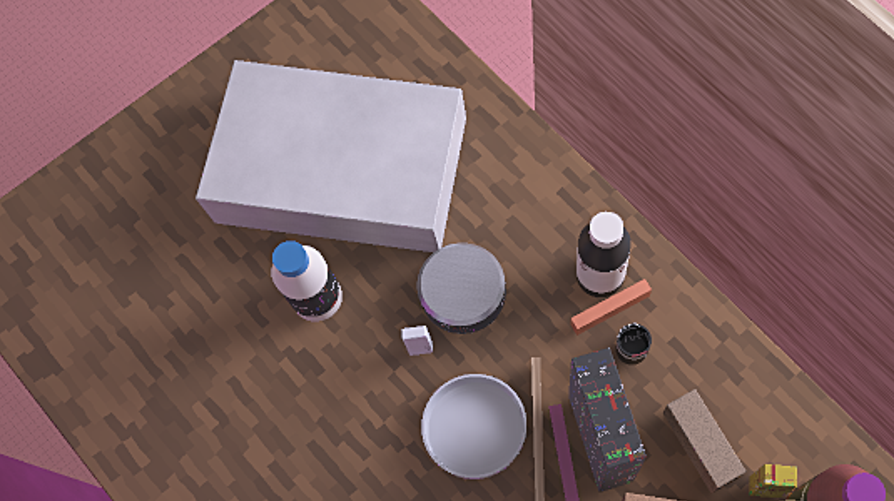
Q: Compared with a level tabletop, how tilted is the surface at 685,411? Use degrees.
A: Roughly 1°
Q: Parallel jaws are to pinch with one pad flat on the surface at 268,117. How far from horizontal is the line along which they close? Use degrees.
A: Roughly 90°
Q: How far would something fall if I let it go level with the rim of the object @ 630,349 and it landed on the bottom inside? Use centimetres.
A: Roughly 3 cm
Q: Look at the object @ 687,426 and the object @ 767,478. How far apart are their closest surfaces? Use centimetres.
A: Roughly 1 cm
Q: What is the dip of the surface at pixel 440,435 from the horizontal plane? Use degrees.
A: Roughly 0°
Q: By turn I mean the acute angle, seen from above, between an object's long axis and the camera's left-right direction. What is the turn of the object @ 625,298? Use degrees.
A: Roughly 27°
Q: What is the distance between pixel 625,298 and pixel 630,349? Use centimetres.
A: Roughly 5 cm
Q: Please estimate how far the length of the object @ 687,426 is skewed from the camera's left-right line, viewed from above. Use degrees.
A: Roughly 63°
